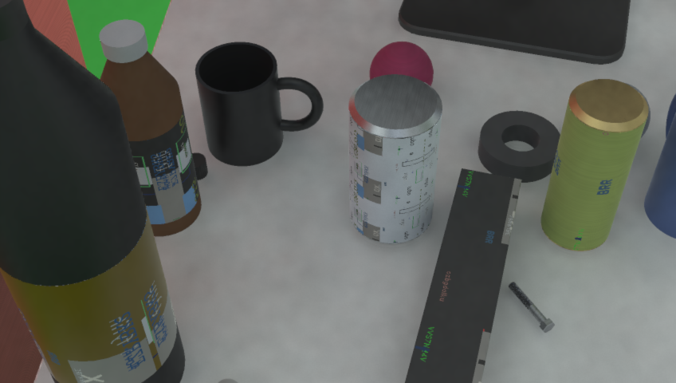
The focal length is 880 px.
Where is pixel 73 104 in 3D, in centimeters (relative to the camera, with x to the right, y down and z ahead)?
(-12.6, -4.2, 42.1)

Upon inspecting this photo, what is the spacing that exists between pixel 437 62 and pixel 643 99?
270 millimetres

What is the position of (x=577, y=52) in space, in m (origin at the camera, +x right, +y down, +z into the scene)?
(0.225, -0.131, 0.829)

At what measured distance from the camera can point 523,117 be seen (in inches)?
29.77

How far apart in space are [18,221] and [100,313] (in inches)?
3.45

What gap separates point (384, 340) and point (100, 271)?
0.231 metres

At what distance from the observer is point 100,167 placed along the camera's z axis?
0.436 m

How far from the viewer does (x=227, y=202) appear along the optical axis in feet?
2.366

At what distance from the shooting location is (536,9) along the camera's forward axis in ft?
2.869

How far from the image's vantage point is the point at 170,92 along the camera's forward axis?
2.027 feet

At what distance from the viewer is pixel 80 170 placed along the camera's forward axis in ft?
1.396

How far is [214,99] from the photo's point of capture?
0.698m

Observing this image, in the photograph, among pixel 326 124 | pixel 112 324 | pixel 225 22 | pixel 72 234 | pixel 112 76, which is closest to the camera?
pixel 72 234

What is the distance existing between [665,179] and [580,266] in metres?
0.091

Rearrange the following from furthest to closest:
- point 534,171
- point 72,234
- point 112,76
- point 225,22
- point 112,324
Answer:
1. point 225,22
2. point 534,171
3. point 112,76
4. point 112,324
5. point 72,234

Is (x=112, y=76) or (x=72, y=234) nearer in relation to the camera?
(x=72, y=234)

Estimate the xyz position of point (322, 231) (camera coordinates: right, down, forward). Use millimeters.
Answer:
(-12, 32, 698)

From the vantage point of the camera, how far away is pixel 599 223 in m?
0.654

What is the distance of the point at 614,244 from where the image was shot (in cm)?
68.5

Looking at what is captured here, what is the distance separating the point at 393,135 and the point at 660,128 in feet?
0.983

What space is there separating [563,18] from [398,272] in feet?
1.141

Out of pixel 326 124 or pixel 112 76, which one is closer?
pixel 112 76

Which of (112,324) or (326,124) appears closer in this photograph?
(112,324)
